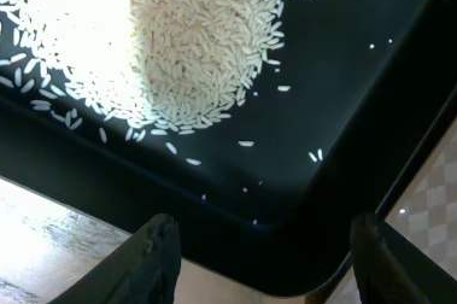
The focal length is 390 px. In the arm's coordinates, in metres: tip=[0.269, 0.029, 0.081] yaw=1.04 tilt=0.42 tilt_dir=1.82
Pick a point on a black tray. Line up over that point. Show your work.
Black tray: at (359, 110)
Going straight down, the gripper lands at: (199, 136)
Offset right in the picture: about 0.082 m
Offset up in the picture: about 0.009 m
Picture right, in the arm's axes = (cos(yaw), sin(yaw)) = (cos(1.04), sin(1.04)) = (0.506, 0.862)
Picture up, in the arm's axes = (-sin(yaw), cos(yaw)) = (-0.862, 0.506)
Move = offset right * picture right + offset up * picture up = 0.082 * (0.506, 0.862) + 0.009 * (-0.862, 0.506) = (0.034, 0.075) m
New position = tip + move = (0.269, 0.029) + (0.034, 0.075) = (0.303, 0.104) m
Distance to move = sqrt(0.034^2 + 0.075^2) = 0.082 m
Lined up already (within 0.02 m)? 0.082 >= 0.02, so no
